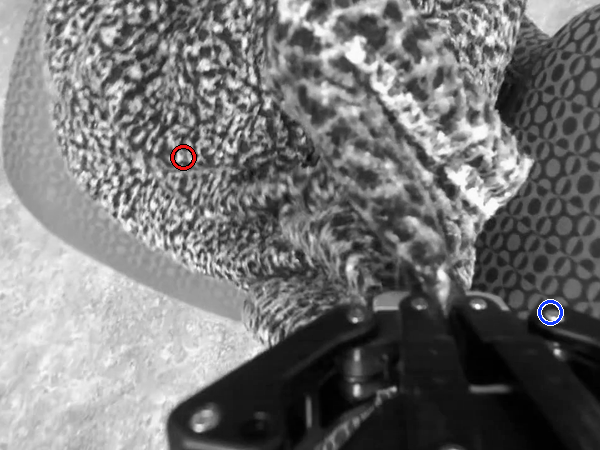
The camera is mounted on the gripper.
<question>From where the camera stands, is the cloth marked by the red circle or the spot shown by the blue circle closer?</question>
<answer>The spot shown by the blue circle.</answer>
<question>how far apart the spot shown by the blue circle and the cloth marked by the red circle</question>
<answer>30.5 cm.</answer>
